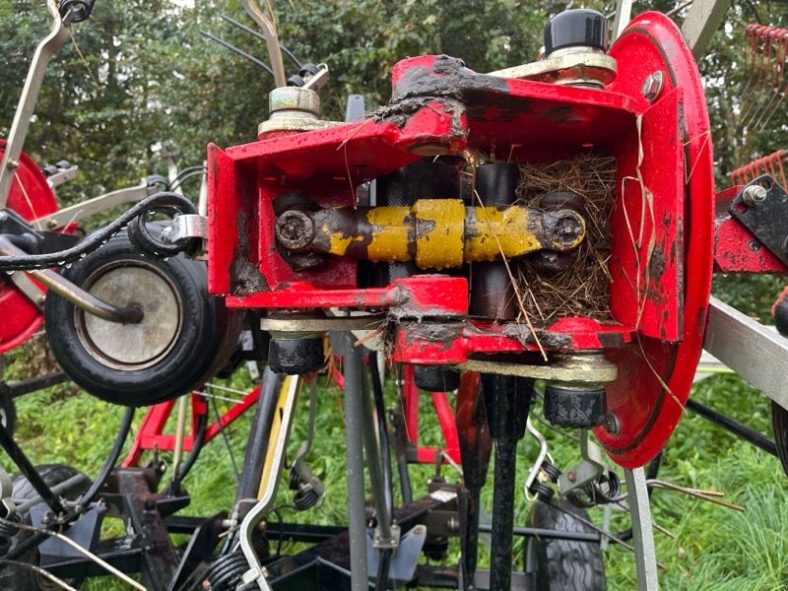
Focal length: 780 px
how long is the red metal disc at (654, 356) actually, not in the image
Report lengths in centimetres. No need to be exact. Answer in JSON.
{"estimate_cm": 35}
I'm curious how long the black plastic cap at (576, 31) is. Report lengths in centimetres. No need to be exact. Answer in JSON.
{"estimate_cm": 5}
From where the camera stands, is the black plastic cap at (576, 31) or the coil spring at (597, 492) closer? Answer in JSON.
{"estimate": "black plastic cap"}
